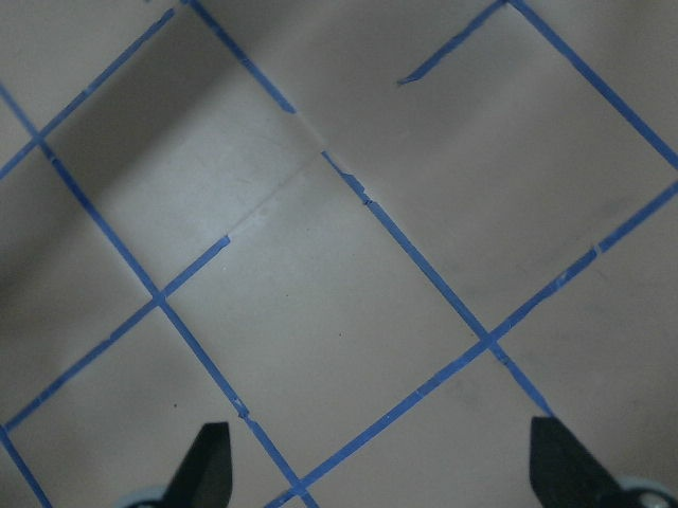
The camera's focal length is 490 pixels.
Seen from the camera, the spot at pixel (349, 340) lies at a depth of 498 millimeters.
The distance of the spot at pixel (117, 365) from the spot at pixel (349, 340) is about 257 millimeters.
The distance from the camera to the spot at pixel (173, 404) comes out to 524 millimeters.
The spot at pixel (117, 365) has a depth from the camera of 536 millimeters.
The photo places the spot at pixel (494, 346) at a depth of 475 millimeters.
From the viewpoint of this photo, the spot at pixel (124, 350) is 536 millimeters away.
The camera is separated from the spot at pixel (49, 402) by 547 millimeters.
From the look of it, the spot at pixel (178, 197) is 535 millimeters from the camera.
